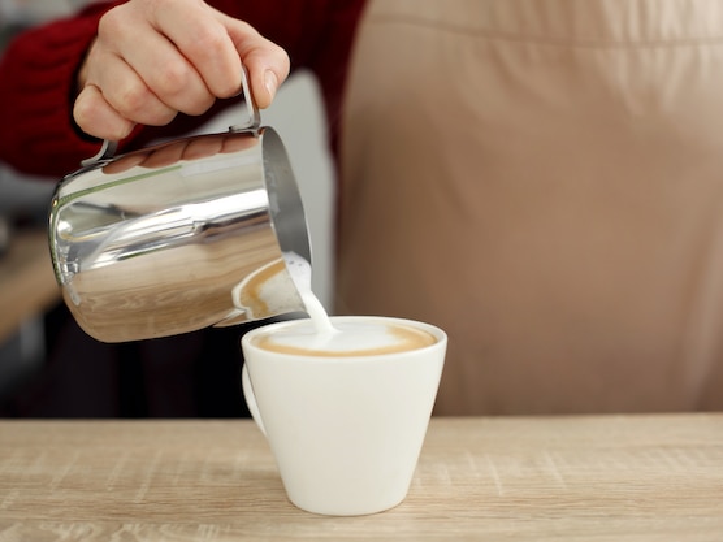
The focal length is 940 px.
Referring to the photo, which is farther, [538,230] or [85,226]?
[538,230]

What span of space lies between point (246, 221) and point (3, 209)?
1.72m

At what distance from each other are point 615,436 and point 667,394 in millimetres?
328

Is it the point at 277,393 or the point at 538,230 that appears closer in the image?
the point at 277,393

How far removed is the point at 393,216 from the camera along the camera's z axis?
42.2 inches

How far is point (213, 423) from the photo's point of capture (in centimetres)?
78

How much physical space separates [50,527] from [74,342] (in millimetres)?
868

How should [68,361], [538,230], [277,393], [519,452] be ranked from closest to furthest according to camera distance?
1. [277,393]
2. [519,452]
3. [538,230]
4. [68,361]

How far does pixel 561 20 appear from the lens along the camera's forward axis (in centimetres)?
100

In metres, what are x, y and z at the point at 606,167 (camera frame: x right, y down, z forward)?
(0.26, -0.11, 0.99)

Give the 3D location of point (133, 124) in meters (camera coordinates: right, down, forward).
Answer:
(-0.17, -0.11, 0.69)

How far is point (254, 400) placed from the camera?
25.3 inches

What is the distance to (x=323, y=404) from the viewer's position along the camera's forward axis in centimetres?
56

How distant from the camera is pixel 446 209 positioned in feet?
3.43

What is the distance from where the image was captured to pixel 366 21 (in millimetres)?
1109

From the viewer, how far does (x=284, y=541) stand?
0.55 metres

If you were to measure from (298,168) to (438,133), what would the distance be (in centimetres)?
123

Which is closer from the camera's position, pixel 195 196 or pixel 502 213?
pixel 195 196

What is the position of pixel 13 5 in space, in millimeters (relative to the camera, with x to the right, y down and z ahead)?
(-896, -683, 2427)

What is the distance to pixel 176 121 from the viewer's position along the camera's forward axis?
1.17 metres

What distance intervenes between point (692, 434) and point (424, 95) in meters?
0.48

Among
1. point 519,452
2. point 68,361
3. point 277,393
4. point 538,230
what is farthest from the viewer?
point 68,361

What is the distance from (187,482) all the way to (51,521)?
0.10 meters
